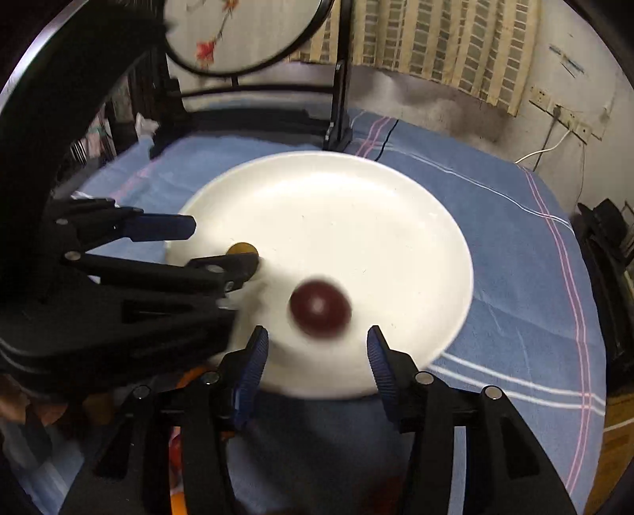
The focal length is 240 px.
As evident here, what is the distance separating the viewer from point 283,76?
0.790 meters

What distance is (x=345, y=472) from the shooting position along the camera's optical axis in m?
0.110

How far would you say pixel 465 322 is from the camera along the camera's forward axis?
175mm

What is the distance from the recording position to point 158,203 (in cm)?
25.8

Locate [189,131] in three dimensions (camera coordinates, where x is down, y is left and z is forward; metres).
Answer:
(-0.280, 0.262, 0.386)

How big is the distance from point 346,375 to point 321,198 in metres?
0.183

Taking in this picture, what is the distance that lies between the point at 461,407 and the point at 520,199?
0.415 metres

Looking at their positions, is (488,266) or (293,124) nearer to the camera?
(488,266)

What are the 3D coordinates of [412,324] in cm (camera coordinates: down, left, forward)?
(4.0, -6.8, 16.4)

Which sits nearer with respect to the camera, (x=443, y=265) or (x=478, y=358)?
(x=478, y=358)

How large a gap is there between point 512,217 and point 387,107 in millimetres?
766

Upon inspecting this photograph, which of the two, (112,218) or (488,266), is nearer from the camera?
(112,218)

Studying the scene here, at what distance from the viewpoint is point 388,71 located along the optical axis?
66.5cm

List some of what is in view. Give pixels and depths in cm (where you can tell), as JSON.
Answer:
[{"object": "plate", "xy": [357, 206], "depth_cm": 24.7}, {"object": "yellow fruit", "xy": [242, 248]}, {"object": "red fruit", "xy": [321, 308], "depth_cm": 13.9}]

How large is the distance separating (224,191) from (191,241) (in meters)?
0.070

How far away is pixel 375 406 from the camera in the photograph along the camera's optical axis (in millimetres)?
137

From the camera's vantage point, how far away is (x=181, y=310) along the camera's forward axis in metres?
0.070

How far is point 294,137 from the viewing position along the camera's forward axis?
36.4 cm
